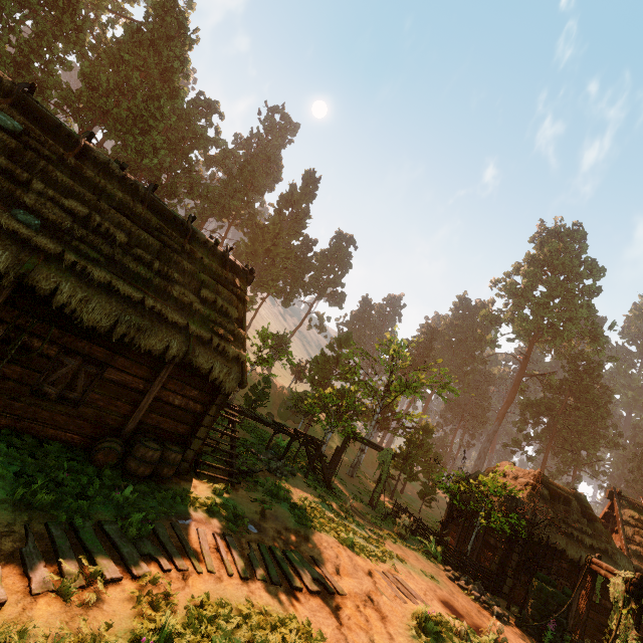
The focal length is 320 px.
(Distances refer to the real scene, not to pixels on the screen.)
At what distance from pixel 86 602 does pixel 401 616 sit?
753cm

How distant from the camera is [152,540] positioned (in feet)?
20.8

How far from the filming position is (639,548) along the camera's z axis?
58.5 ft

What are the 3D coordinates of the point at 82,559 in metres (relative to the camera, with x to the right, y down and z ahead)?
(-3.63, 3.61, 4.89)

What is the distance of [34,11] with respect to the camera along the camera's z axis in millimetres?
25500

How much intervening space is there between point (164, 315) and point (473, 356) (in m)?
63.1

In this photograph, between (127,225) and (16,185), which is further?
(127,225)

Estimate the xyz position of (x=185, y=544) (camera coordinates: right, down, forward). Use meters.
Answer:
(-2.83, 4.63, 6.68)

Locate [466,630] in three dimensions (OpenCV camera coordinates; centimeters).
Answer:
(380, 808, 841)

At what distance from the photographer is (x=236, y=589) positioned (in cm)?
619

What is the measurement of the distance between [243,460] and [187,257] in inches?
341

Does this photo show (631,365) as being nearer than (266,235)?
No

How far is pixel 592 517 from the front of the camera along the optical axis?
17.4m

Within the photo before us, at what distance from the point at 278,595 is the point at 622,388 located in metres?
98.2

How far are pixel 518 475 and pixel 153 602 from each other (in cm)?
2076

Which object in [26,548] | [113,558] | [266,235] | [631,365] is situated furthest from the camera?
[631,365]

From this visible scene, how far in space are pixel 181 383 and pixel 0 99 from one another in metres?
9.05

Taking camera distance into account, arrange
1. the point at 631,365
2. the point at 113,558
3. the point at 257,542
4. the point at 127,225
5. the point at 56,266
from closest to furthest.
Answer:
the point at 113,558, the point at 56,266, the point at 257,542, the point at 127,225, the point at 631,365

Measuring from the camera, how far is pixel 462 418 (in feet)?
205

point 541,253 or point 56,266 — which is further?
point 541,253

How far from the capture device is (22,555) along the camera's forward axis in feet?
14.8

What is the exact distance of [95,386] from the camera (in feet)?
27.6

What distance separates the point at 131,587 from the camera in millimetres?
4969
